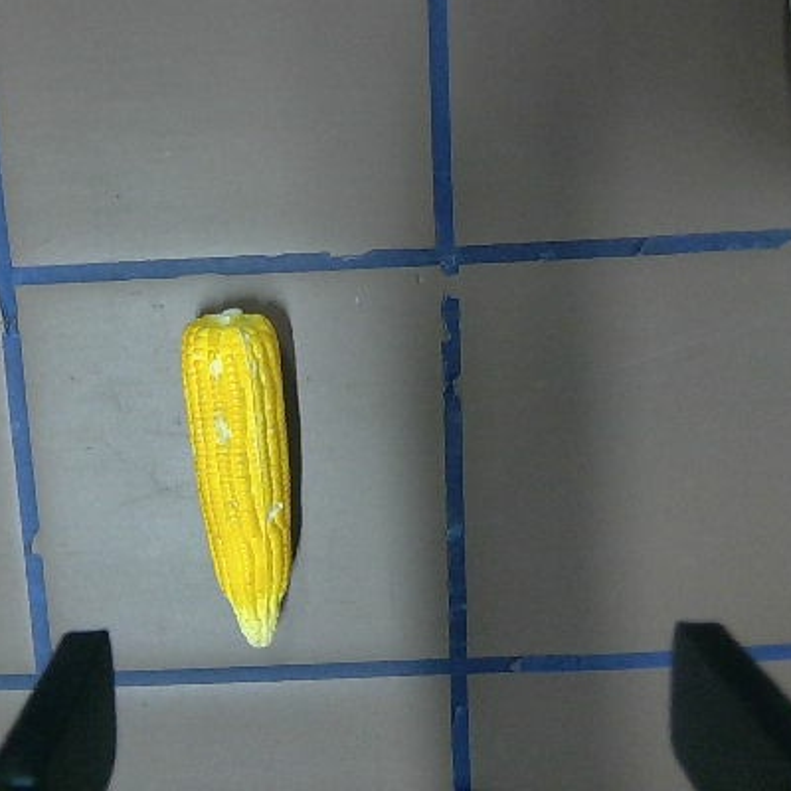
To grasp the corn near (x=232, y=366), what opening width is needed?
4.6 centimeters

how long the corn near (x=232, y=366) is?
18.5 centimeters

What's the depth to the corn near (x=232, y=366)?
45.4 centimeters

